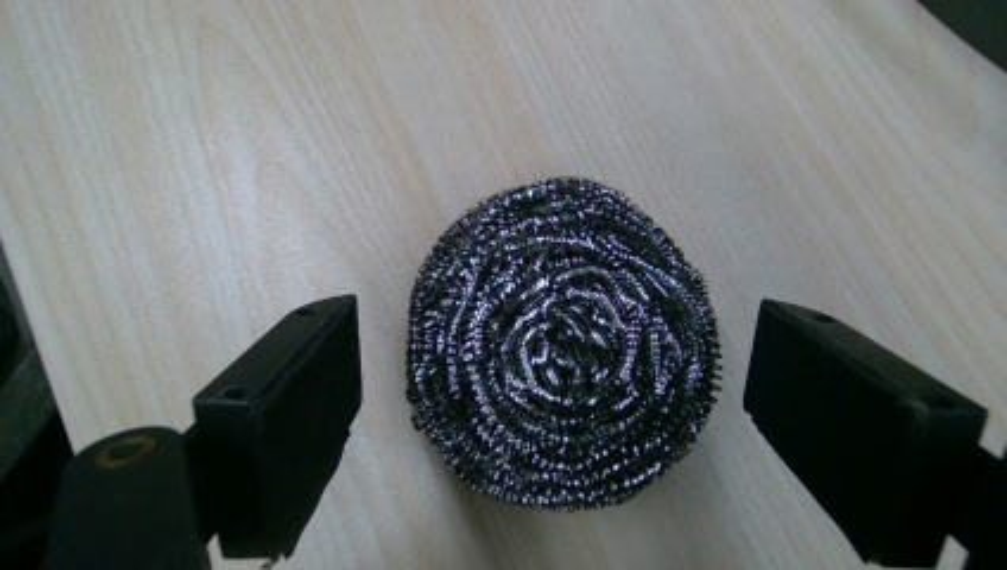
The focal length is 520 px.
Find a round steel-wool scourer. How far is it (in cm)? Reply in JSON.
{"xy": [564, 350], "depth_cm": 9.0}
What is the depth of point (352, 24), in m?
0.138
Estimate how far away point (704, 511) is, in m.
0.121
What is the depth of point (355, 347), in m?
0.091
